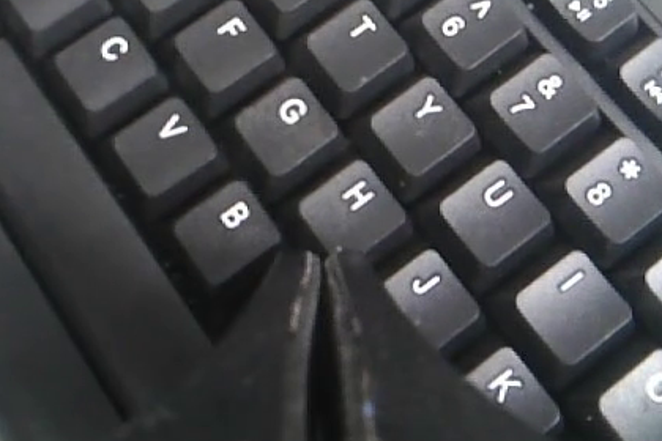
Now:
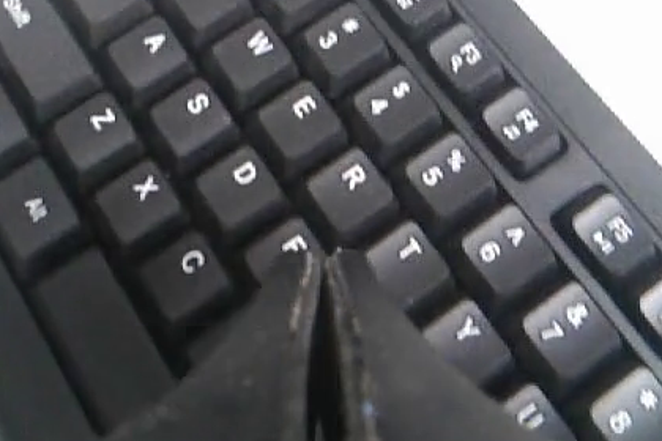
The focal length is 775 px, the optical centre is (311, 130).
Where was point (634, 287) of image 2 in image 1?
[613, 58]
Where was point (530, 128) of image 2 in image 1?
out of view
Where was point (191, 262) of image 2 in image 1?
[113, 49]
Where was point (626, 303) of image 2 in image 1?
[603, 75]
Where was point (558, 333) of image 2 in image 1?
[529, 105]
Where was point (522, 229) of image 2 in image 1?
[489, 1]
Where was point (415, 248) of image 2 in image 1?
[369, 25]
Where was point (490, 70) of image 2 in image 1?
out of view
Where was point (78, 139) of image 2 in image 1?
out of view
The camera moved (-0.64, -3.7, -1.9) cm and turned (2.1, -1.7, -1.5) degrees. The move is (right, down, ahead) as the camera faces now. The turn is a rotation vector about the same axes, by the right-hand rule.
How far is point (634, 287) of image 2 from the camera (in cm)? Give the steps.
Match in image 1: (613, 58)
Lens distortion: small
Without the rotation = (613, 58) rotated by (-2.1, 1.7, 1.5) degrees = (640, 94)
Disparity in y = 94 - 287 = -193 px
Pixels from centre = 94 - 130 = -36 px
Depth = (focal length * move down - pixels from centre * move ahead) / disparity = (775 * (-3.7) - (-36) * (-1.9)) / (-193) = (-2867.5 - 68.4) / (-193) = -2935.9 / (-193) = 15.2 cm
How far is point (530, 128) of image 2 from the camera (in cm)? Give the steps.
Match in image 1: out of view, so can't triangulate
Estimated depth: about 16.4 cm
